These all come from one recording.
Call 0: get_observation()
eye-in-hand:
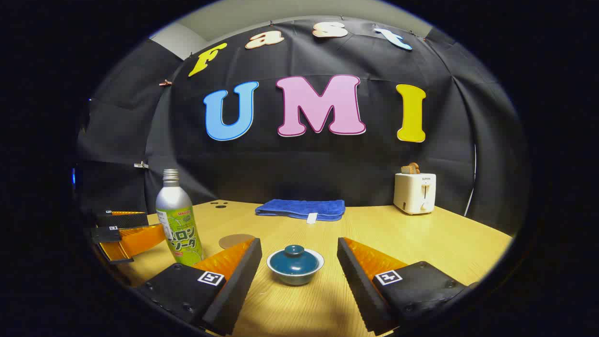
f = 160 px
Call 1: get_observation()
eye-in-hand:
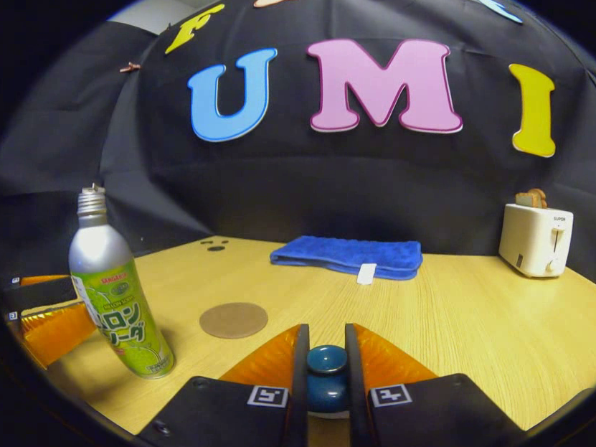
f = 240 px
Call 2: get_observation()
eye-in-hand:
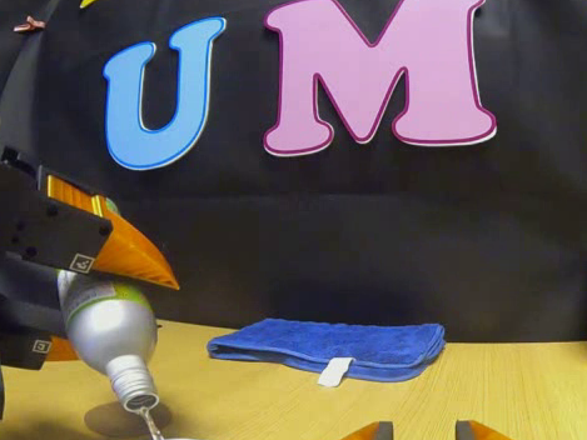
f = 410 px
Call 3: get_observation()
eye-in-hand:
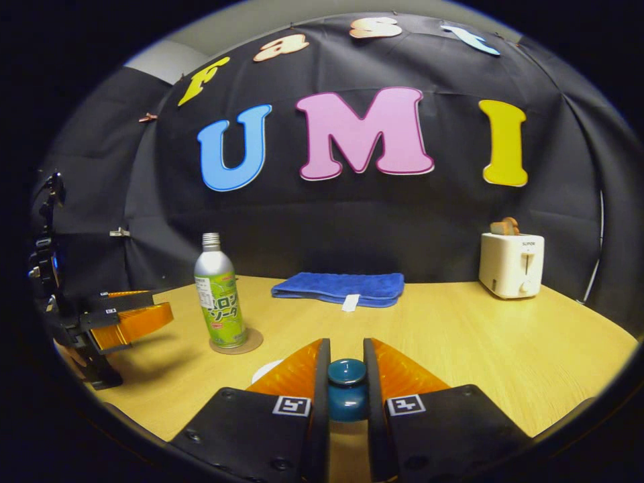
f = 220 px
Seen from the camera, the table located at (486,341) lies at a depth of 23.0cm.
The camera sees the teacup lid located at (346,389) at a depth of 8.7cm.
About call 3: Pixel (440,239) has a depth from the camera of 56.3cm.
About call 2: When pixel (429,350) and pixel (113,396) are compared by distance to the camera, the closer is pixel (113,396).
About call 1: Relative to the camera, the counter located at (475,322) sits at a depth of 22.4cm.
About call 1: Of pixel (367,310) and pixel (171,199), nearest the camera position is pixel (367,310).
